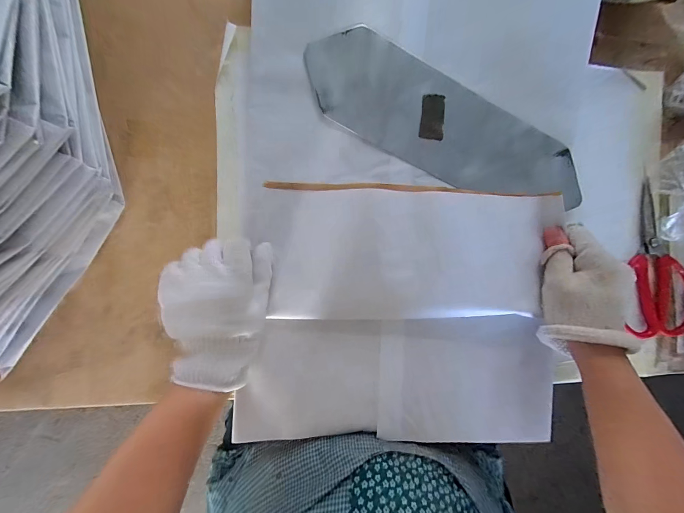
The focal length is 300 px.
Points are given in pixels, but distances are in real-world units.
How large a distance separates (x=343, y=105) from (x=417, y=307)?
22.7 centimetres

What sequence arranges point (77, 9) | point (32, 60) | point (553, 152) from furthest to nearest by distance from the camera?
point (553, 152) > point (77, 9) > point (32, 60)

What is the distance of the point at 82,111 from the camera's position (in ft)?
0.78

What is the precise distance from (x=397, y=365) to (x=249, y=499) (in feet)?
0.68

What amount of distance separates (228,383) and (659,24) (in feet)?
1.94

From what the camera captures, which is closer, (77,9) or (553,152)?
(77,9)

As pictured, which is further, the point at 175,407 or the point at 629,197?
the point at 629,197

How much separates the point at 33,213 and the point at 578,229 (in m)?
0.47

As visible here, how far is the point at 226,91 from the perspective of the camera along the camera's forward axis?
0.31 m

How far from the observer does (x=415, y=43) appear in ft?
0.99

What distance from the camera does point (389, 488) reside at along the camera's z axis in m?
0.28

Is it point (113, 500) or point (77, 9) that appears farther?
point (77, 9)

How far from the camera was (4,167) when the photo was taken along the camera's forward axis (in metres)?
0.18

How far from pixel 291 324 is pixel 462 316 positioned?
0.18 m

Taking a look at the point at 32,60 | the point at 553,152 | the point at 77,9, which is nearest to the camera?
the point at 32,60

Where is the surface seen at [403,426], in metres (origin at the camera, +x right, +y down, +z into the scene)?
(0.067, 0.184, 0.324)

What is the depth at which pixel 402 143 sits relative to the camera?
0.32 metres

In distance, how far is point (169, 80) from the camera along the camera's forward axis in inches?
12.16

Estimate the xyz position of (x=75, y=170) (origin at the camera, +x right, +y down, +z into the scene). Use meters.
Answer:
(-0.200, -0.064, 0.224)

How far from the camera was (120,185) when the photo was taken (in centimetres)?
30.0

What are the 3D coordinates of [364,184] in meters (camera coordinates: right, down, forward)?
(0.023, -0.073, 0.306)

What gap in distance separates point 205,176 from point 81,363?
0.23 m

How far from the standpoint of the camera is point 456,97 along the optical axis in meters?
0.31
